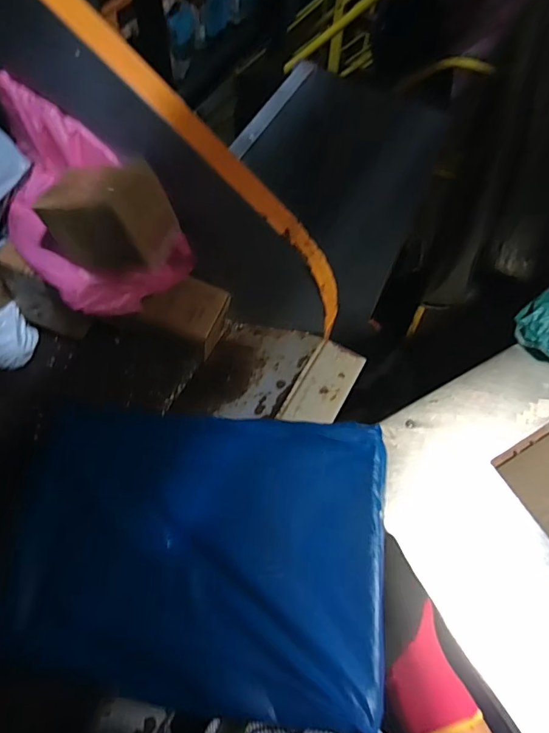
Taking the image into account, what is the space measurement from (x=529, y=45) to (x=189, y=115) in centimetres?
107.3

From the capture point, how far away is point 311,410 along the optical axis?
25.04 inches

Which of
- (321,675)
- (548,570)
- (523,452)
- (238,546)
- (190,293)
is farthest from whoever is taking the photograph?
(190,293)

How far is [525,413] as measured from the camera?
1.994ft

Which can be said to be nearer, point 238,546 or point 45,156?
point 238,546

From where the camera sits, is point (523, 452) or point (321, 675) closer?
point (321, 675)

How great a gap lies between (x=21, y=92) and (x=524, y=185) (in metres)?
1.24

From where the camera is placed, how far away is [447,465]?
0.57 m

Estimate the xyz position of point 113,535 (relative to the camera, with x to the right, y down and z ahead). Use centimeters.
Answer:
(-14.6, 15.4, 42.1)

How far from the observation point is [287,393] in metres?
0.65

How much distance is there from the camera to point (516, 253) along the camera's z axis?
134.1 cm

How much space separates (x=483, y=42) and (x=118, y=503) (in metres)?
1.90

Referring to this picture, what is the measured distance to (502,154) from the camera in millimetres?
1322

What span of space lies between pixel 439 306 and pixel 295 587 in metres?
1.47

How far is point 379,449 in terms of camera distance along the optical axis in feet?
1.42

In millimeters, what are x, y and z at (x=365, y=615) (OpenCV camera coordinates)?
(71, 197, 370)

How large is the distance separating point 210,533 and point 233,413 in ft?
0.83

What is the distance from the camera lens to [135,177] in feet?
1.71

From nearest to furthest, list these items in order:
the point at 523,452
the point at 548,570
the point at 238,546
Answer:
the point at 238,546, the point at 548,570, the point at 523,452

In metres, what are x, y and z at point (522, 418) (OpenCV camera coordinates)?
(0.314, 0.066, 0.605)

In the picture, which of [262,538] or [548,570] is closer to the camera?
[262,538]

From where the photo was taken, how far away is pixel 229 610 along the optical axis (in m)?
0.39

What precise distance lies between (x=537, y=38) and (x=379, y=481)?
4.135 ft
